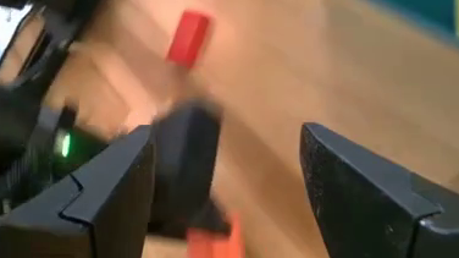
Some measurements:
Operator: In the camera image, which side of the red block @ (193, 23) is the gripper on: left or right?
Robot: right
Operator: Is the gripper's fingertip position short of the red block @ (193, 23) after moving 590mm forward? True or false?
Robot: False
